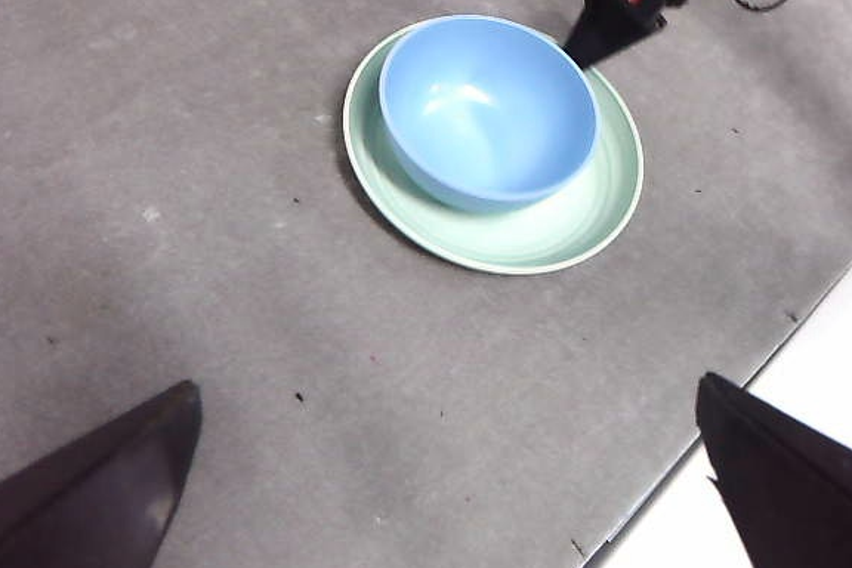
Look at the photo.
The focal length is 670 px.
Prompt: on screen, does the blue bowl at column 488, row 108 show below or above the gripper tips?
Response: Above.

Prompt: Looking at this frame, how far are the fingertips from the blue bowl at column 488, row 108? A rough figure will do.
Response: 0.37 meters.

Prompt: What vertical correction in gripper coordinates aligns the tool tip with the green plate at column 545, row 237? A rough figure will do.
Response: Down by 0.08 meters.

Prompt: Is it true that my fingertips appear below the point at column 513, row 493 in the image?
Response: No.

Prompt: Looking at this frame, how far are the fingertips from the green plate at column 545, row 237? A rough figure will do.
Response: 0.32 meters.

